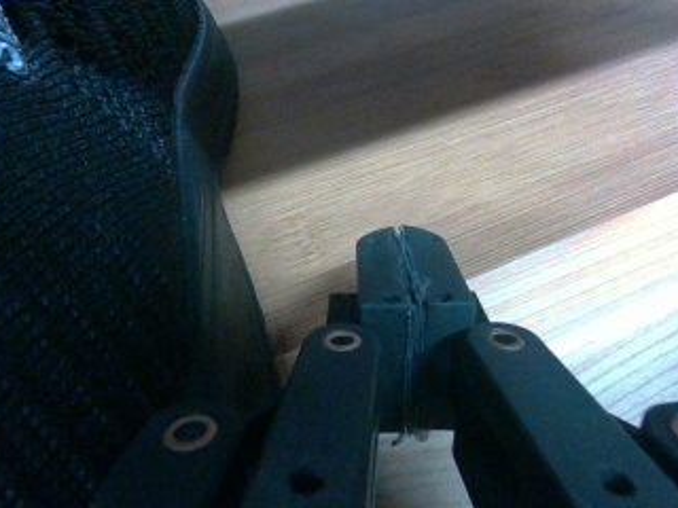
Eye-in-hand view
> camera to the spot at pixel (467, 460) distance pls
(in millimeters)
72 mm or so.
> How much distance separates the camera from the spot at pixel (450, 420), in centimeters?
The depth is 8.2 cm.
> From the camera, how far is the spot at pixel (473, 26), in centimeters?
Its depth is about 18.1 cm.
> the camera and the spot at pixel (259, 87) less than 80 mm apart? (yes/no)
no
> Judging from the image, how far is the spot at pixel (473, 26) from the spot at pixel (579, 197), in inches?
It's about 3.6 in.
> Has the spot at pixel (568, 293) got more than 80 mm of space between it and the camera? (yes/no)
yes
